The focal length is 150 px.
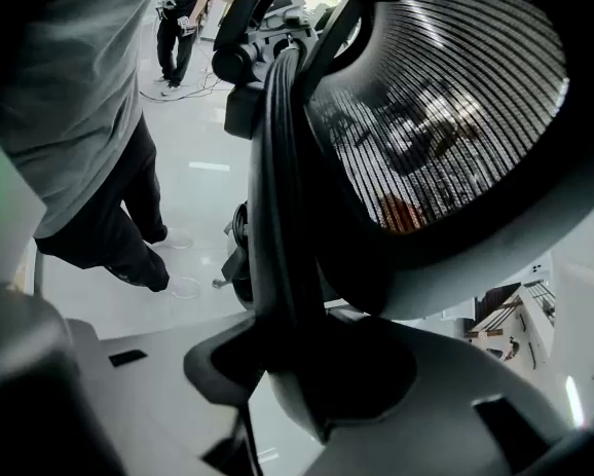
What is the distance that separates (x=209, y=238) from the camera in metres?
1.004

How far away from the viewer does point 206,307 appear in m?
0.854

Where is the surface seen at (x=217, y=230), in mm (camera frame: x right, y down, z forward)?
(-572, -50, 1046)

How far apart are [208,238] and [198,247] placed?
0.296 ft

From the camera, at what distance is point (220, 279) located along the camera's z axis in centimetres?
95.4

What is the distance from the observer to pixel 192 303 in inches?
32.40

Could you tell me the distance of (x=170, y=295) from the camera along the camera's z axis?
2.530 ft

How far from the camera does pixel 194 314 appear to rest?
0.808 metres

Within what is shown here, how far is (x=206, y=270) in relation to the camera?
92.9 centimetres

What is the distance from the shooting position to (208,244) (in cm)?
98.9

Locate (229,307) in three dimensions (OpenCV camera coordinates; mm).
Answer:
(-439, 452, 916)

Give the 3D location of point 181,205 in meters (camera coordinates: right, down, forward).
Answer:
(-0.836, -0.234, 0.964)

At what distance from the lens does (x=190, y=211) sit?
38.90 inches
